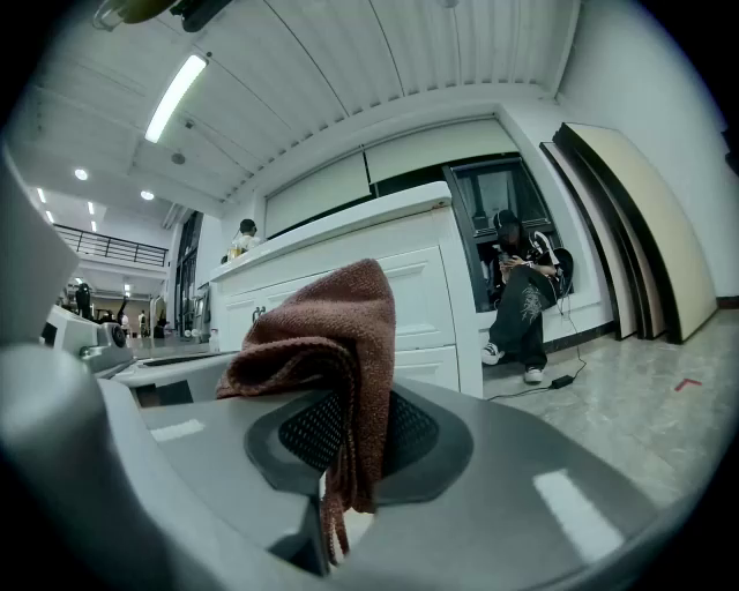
Q: Please report the distance between the lens and the spot at column 372, row 414. Roughly is fine.
A: About 8 cm
Q: For this image, is the spot at column 296, row 253 less than 39 cm away from the camera? (yes/no)
A: No
Q: dist the brown-red cloth seen at column 328, row 336 to the spot at column 477, row 173? Roughly is fine.
A: About 223 cm
Q: Is the distance from the camera to the spot at column 331, row 304 greater than the distance to the spot at column 483, row 244? (yes/no)
A: No
Q: So how far away from us is the brown-red cloth seen at column 328, row 336 in this picture? Roughly is fine.
A: About 8 cm
Q: Is it the spot at column 276, row 284 or the spot at column 446, row 262 that's farther from the camera?
A: The spot at column 276, row 284
Q: Find the real distance, not the image one, between the spot at column 483, row 244 and the spot at column 276, row 284. Roughly is fine.
A: About 180 cm
Q: Estimate how far from the lens the spot at column 477, row 173 is. Roughly is fine.
A: About 149 cm
